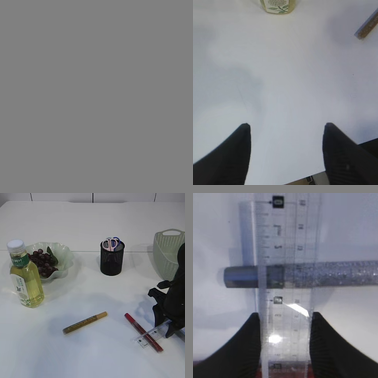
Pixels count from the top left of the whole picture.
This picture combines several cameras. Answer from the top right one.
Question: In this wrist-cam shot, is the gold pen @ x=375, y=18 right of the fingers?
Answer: yes

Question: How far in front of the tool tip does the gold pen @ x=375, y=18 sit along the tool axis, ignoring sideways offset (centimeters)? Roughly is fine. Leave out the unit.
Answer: 25

